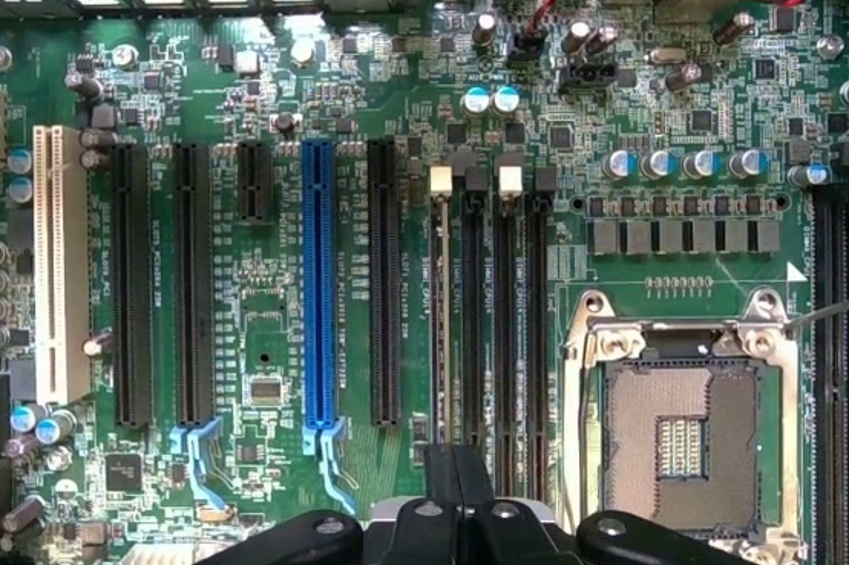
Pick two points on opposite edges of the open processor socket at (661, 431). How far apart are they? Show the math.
True size ≈ 7.7 cm
Edge pixels: (564, 432), (797, 430)
Size in the image = √((797 - 564)² + (432 - 430)²) = 233 px
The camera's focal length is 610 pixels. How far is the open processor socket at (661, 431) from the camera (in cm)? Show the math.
Depth = focal length · true size / size in the image = 610 · 7.7 / 233 = 20.2 cm
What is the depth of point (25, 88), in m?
0.197
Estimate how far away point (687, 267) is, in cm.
19.5
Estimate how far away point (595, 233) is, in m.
0.191
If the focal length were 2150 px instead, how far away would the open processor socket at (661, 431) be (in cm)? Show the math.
Depth = focal length · true size / size in the image = 2150 · 7.7 / 233 = 71.1 cm
